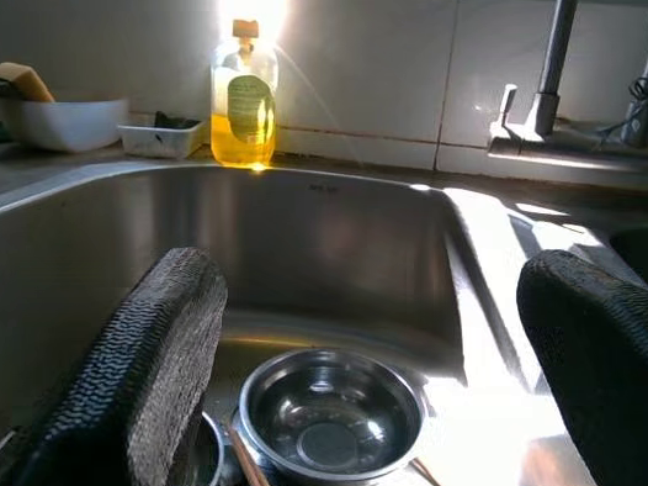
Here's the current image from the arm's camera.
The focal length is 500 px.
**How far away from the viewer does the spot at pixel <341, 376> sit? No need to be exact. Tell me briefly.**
Looking through the camera, the spot at pixel <341, 376> is about 487 mm away.

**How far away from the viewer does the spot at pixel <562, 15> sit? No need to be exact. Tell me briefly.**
Looking through the camera, the spot at pixel <562, 15> is about 409 mm away.

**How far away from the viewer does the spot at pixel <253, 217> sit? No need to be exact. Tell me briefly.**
Looking through the camera, the spot at pixel <253, 217> is about 558 mm away.

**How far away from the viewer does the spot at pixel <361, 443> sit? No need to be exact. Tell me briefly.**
Looking through the camera, the spot at pixel <361, 443> is about 443 mm away.

